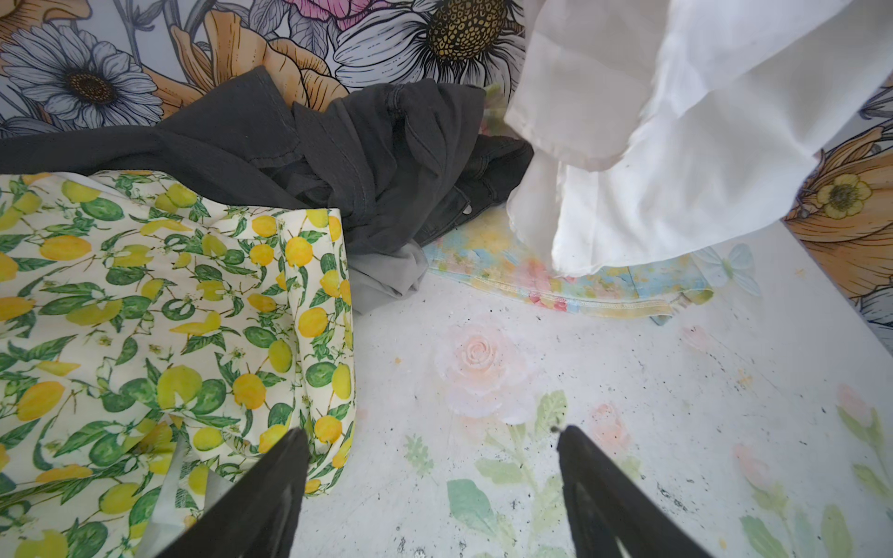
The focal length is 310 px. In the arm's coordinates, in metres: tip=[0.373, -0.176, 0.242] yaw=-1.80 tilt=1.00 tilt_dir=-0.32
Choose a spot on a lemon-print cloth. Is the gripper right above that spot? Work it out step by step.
Lemon-print cloth: at (168, 315)
Going straight down, the gripper lands at: (400, 462)
Gap right in the picture ≈ -0.166 m
Gap up in the picture ≈ 0.081 m
Picture right, in the arm's axes = (cos(yaw), sin(yaw)) = (cos(-1.80), sin(-1.80)) = (-0.227, -0.974)
Picture up, in the arm's axes = (-sin(yaw), cos(yaw)) = (0.974, -0.227)
Move = gap right · picture right + gap up · picture up = -0.166 · (-0.227, -0.974) + 0.081 · (0.974, -0.227) = (0.117, 0.143) m
Goal = tip + move = (0.373, -0.176) + (0.117, 0.143) = (0.490, -0.033) m
Distance to move = √(0.117² + 0.143²) = 0.185 m
Lined up (within 0.02 m)? 0.185 ≥ 0.02, so no
